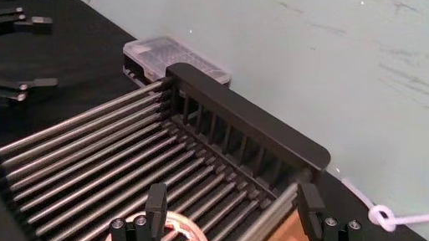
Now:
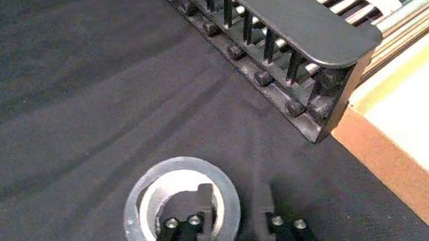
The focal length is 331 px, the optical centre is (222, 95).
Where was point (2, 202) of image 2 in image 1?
out of view
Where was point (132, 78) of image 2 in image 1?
out of view
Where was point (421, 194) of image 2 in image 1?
out of view
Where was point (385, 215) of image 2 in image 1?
out of view
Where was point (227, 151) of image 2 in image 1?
out of view
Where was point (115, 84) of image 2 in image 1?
out of view
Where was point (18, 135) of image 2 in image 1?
out of view
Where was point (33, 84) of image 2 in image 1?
out of view
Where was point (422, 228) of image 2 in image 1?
out of view
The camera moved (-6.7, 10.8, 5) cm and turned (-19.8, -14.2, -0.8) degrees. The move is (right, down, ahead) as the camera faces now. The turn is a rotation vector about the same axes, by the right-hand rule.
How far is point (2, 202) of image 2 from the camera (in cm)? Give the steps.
In image 1: out of view, so can't triangulate
Depth ≈ 19.8 cm
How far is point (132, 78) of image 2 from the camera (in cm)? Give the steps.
In image 1: out of view, so can't triangulate
Depth ≈ 25.1 cm
